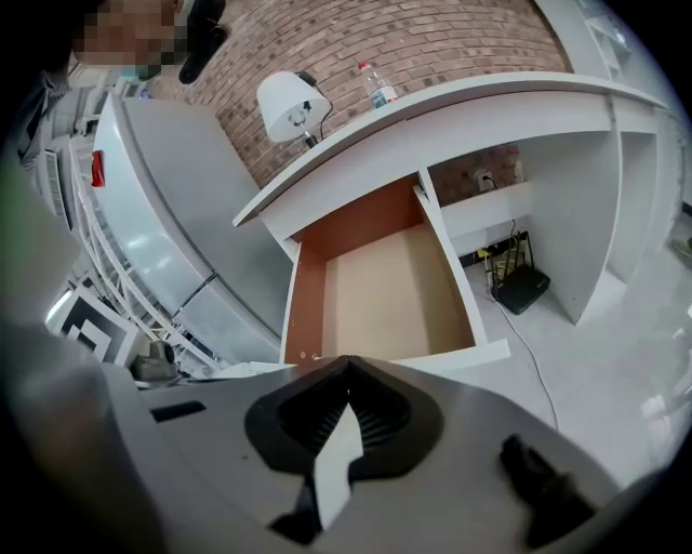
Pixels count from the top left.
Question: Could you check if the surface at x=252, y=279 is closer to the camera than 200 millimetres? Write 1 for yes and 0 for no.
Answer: 0

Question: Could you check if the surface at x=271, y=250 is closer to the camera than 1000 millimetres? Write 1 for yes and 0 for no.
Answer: 1

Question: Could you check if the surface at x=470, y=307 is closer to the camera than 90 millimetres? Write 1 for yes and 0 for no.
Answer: 0

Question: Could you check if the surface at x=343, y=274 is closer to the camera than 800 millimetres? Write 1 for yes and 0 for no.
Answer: 1

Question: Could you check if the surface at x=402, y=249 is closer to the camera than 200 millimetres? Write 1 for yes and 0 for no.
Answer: 0

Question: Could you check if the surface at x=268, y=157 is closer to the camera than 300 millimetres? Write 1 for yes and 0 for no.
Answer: 0

